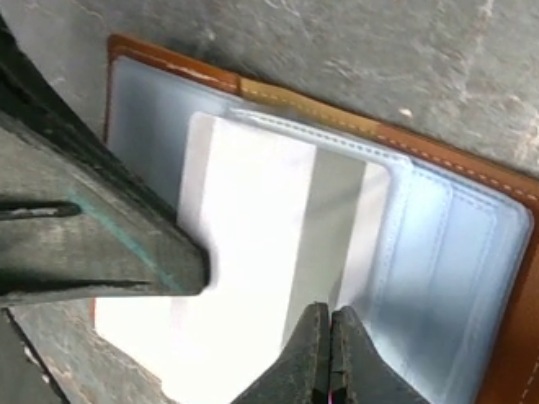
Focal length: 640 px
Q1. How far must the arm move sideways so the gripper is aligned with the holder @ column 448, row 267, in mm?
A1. Right 26 mm.

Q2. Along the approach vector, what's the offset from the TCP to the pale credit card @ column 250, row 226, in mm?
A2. Approx. 26 mm.

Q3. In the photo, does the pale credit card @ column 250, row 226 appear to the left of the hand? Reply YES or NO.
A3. YES.

